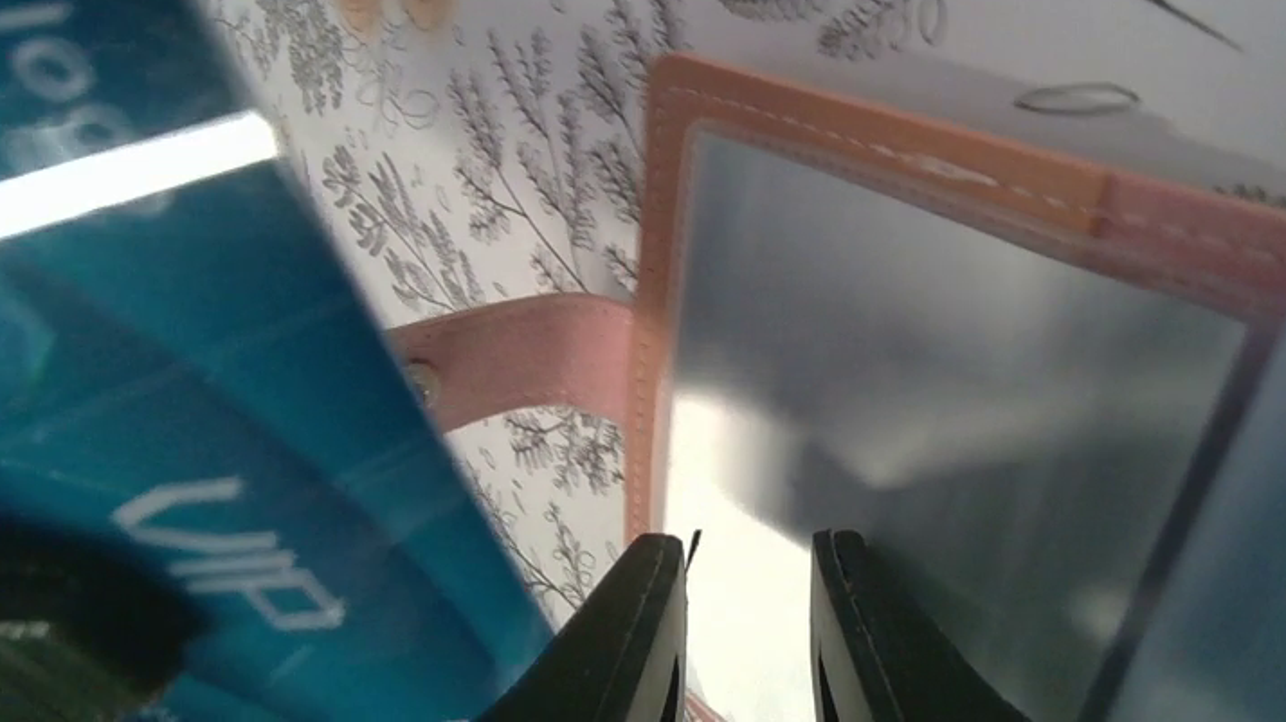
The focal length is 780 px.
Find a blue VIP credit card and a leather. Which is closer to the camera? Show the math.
Blue VIP credit card: at (208, 438), depth ≈ 5.4 cm
Leather: at (530, 351), depth ≈ 12.2 cm
Comparison: 5.4 < 12.2
Closer to the camera: blue VIP credit card
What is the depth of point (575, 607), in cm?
16.2
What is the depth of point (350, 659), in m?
0.072
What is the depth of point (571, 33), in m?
0.124
